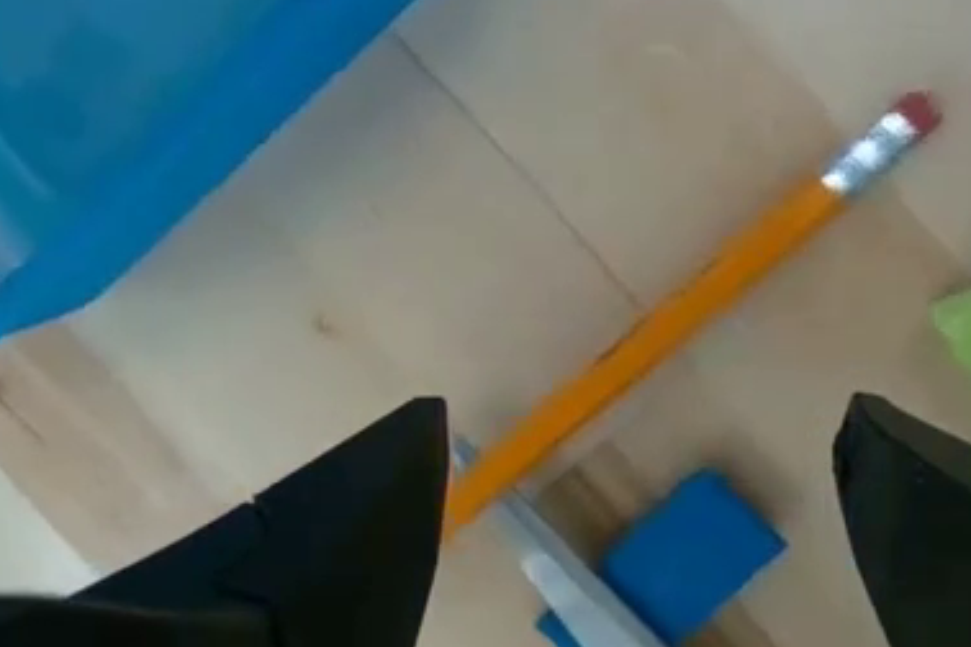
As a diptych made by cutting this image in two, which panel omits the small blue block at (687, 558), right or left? left
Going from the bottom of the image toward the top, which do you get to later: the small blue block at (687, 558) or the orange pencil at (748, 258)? the orange pencil
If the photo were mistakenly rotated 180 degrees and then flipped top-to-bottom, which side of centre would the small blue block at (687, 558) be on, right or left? left
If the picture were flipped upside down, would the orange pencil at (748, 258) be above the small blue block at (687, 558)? no
